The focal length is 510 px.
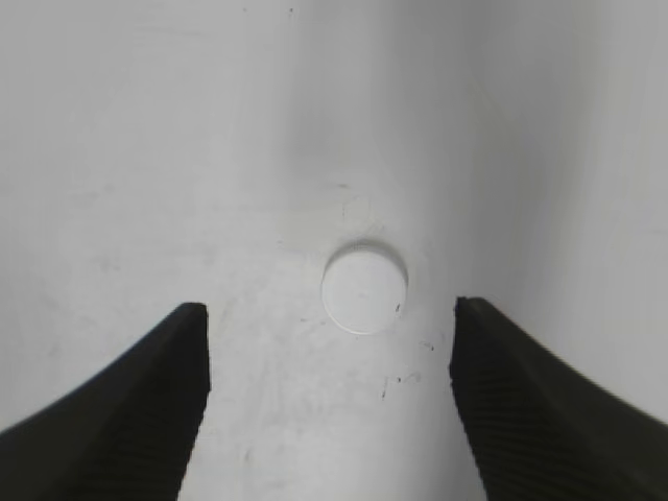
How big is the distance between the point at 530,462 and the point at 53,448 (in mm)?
68

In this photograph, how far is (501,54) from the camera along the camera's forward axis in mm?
203

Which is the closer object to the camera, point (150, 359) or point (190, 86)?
point (150, 359)

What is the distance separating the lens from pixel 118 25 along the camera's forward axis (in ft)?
0.70

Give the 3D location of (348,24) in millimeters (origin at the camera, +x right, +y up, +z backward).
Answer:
(5, 83, -206)

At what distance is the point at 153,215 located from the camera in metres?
0.23

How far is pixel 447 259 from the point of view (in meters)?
0.22

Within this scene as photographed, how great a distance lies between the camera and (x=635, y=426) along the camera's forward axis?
70mm

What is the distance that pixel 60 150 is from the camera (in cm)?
22.8

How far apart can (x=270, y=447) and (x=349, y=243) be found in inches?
4.23

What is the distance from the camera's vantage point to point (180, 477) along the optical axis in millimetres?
102

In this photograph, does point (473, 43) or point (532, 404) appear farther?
point (473, 43)

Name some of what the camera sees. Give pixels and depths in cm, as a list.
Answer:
- cap (364, 289): 22.4 cm

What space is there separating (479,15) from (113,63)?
5.97 inches

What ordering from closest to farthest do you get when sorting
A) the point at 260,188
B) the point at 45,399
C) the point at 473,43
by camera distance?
the point at 473,43 → the point at 260,188 → the point at 45,399

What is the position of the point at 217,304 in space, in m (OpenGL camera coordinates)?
(-0.055, -0.034, -0.236)

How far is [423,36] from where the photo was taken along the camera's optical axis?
204 mm

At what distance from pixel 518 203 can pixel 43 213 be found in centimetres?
21.0
